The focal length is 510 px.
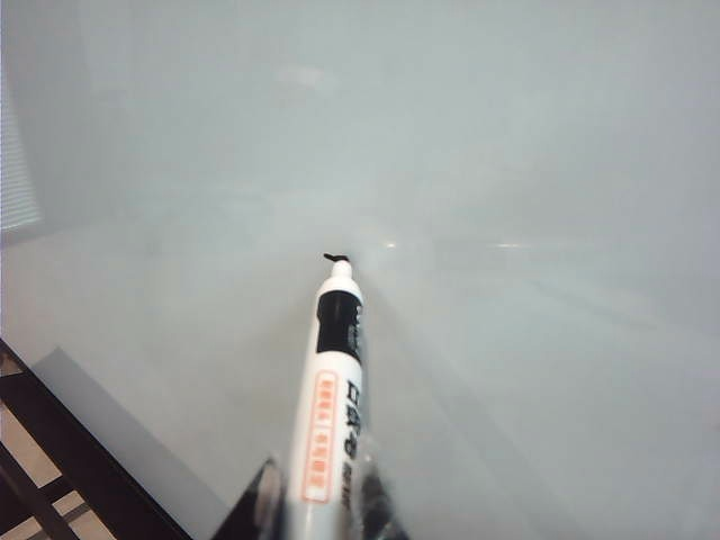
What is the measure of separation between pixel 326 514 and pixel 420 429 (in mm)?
114

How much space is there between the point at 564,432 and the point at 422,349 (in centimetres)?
5.1

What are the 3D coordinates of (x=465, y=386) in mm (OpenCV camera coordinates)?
(33, 40, 172)

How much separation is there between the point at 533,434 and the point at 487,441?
17 millimetres

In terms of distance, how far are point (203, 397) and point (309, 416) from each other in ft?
0.670

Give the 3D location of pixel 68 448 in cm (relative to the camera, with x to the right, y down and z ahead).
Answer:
(-26.6, 16.0, 45.8)

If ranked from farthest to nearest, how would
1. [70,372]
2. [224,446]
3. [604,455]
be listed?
[70,372], [224,446], [604,455]

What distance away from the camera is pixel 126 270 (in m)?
0.302

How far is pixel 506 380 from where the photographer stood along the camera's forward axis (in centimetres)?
16.3

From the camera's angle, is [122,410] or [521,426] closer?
[521,426]

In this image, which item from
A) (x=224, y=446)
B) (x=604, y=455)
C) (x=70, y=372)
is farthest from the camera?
(x=70, y=372)

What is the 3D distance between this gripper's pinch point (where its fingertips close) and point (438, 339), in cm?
8.7

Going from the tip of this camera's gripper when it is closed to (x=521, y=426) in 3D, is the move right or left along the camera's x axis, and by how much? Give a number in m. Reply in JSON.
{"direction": "right", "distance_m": 0.058}

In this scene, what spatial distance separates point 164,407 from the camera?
1.072 ft

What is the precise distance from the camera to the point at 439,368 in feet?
0.581

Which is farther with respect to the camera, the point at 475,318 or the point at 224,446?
the point at 224,446

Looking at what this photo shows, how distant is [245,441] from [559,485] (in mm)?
172

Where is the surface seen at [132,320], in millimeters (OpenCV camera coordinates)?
(-145, 32, 317)

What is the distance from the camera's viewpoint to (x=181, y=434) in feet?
1.062

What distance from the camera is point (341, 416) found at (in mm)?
109

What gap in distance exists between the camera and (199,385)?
29.0cm

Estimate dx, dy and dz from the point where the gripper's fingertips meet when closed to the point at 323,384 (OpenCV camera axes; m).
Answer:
(-0.001, -0.011, 0.021)

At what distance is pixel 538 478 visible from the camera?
16.6 cm

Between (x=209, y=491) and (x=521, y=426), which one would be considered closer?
(x=521, y=426)

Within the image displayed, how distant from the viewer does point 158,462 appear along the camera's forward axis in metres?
0.357

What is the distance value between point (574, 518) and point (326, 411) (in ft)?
0.341
